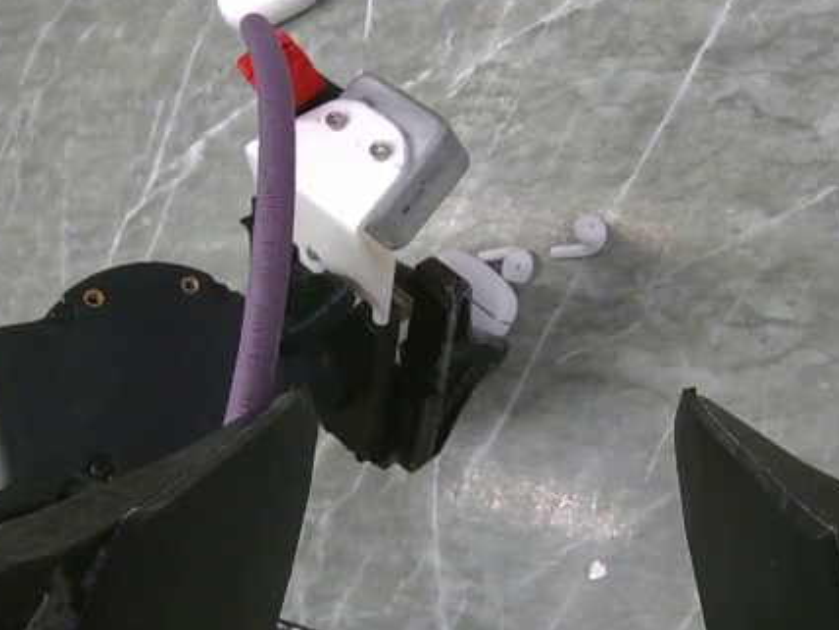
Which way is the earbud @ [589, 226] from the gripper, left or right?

right

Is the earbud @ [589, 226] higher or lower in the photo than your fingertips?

higher

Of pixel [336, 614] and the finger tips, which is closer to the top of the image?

the finger tips

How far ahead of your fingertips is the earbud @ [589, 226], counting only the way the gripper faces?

18.9 cm

